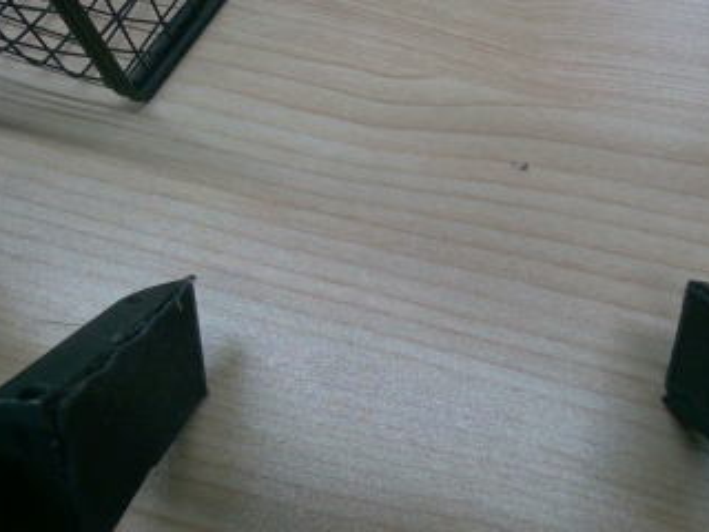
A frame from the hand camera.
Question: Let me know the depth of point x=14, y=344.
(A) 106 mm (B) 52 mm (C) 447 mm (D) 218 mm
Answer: A

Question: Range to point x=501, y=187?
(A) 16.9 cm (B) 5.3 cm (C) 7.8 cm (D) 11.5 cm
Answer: D

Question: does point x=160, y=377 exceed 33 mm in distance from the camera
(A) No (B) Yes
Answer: B

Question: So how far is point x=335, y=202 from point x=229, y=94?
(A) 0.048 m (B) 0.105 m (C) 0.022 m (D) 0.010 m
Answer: A

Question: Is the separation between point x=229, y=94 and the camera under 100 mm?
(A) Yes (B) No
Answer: B

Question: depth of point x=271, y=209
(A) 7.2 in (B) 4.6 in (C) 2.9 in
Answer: B

